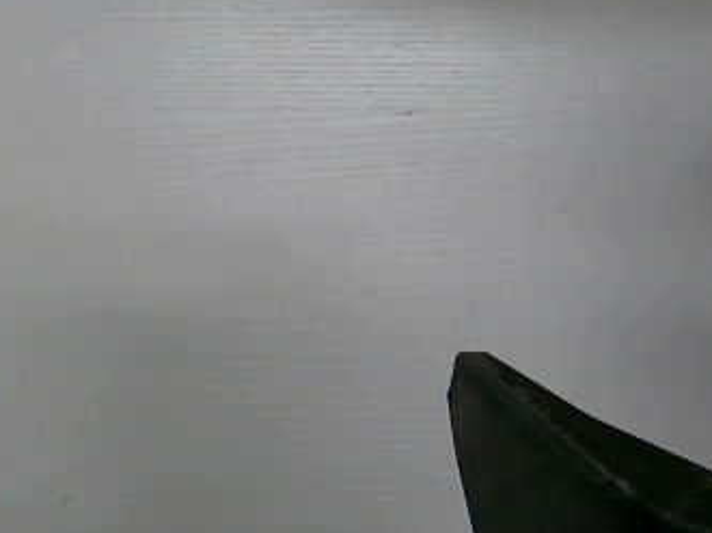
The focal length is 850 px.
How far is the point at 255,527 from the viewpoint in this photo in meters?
0.355

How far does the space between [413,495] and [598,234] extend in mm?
135

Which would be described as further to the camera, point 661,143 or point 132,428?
point 661,143

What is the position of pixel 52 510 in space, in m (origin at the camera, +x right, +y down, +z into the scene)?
(-0.129, 0.104, 0.346)

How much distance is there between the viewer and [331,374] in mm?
359

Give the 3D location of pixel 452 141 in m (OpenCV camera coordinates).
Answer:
(0.039, -0.053, 0.365)

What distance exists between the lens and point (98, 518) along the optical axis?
348 mm

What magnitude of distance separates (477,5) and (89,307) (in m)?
0.208

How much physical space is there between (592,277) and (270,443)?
0.152 meters

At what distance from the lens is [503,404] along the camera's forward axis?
0.400 ft

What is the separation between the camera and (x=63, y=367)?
13.63 inches

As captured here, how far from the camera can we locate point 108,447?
0.348 metres

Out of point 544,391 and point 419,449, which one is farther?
point 419,449

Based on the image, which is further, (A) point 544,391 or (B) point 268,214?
(B) point 268,214

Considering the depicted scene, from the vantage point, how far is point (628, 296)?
0.374 m

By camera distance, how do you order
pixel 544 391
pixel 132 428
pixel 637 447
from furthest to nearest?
pixel 132 428, pixel 544 391, pixel 637 447

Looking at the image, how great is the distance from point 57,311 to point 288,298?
0.098 m

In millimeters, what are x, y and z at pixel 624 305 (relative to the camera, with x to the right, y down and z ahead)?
(111, 16, 373)

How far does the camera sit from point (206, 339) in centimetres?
35.3

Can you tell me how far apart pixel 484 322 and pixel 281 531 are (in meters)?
0.123

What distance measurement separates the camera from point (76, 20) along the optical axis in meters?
0.348

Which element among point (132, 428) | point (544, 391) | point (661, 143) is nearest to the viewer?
point (544, 391)

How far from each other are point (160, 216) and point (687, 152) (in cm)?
22.3
